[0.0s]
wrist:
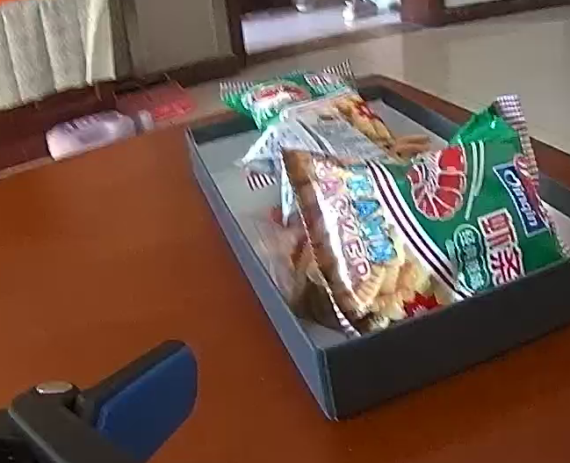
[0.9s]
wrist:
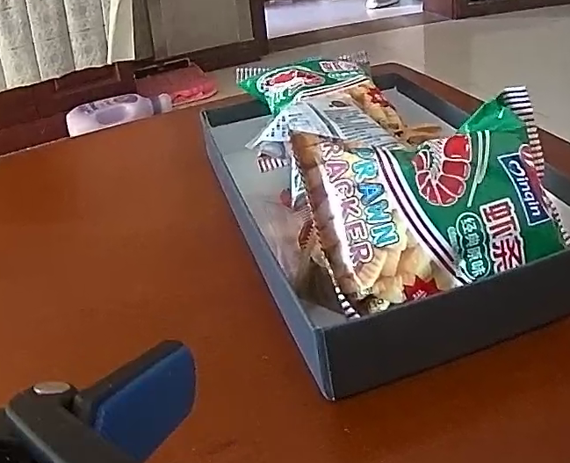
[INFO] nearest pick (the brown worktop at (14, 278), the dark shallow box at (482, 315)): The dark shallow box
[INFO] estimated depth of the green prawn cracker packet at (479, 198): 0.25m
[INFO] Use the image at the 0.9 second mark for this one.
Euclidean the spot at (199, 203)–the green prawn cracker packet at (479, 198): 0.25m
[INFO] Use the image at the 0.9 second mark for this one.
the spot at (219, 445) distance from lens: 0.26m
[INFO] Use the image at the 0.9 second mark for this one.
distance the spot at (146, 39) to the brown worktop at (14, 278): 2.12m
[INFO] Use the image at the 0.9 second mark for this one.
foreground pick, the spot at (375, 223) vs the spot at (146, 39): The spot at (375, 223)
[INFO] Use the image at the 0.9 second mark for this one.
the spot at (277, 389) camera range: 0.28m
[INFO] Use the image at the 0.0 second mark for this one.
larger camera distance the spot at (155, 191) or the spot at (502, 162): The spot at (155, 191)
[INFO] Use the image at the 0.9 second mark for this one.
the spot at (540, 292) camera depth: 0.27m
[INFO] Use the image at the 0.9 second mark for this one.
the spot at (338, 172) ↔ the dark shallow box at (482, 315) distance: 0.09m
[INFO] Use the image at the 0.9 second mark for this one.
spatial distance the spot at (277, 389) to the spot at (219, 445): 0.04m
